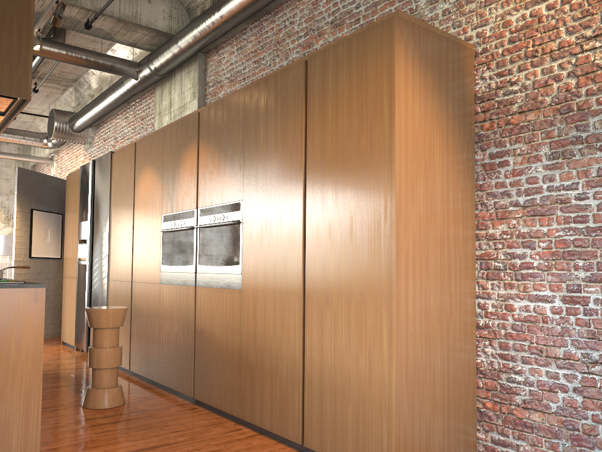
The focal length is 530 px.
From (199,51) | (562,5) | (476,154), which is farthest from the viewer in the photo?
(199,51)

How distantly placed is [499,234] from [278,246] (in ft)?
5.46

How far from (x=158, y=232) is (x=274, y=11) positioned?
2875mm

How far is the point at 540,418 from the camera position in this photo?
338 centimetres

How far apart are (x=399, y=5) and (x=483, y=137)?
5.04 feet

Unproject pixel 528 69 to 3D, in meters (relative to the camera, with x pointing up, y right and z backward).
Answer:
(1.07, 1.55, -3.61)

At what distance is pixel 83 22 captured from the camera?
23.5 feet

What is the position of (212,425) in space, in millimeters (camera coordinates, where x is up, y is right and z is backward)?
(-1748, -779, -4568)

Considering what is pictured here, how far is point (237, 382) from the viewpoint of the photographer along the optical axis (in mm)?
4590

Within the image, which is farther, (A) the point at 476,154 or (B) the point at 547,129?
(A) the point at 476,154

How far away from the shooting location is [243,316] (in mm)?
4581

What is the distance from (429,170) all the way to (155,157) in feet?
12.6

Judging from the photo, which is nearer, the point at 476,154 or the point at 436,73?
the point at 436,73

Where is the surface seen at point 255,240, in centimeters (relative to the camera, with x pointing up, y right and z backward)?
(-13, -39, -450)

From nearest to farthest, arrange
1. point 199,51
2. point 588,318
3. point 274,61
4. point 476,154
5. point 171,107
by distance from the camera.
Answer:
point 588,318 → point 476,154 → point 274,61 → point 199,51 → point 171,107

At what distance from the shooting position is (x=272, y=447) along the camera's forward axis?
13.1 ft

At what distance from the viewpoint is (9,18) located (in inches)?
140

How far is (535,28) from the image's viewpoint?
3580 millimetres

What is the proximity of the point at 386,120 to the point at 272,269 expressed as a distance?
1575mm

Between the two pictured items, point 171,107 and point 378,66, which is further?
point 171,107

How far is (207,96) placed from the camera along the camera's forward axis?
7.33 m

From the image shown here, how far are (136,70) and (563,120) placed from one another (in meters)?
6.39

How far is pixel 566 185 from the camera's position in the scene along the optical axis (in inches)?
132
